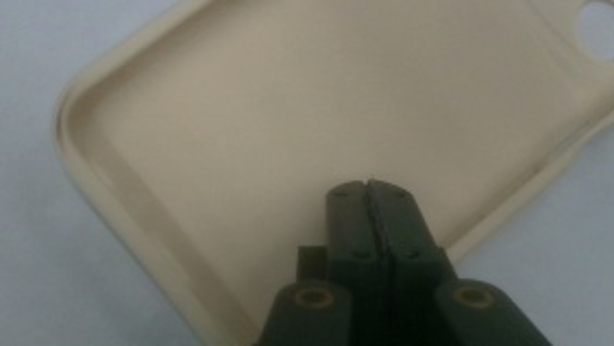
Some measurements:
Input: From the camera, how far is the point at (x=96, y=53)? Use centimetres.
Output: 11.1 cm.
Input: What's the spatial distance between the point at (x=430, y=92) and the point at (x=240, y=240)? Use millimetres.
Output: Approximately 59 mm.
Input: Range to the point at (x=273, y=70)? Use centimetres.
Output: 11.4 cm or so.
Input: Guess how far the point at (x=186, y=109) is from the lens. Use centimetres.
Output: 11.1 cm, roughly.
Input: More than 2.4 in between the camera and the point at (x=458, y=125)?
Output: yes
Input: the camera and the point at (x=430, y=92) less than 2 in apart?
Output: no
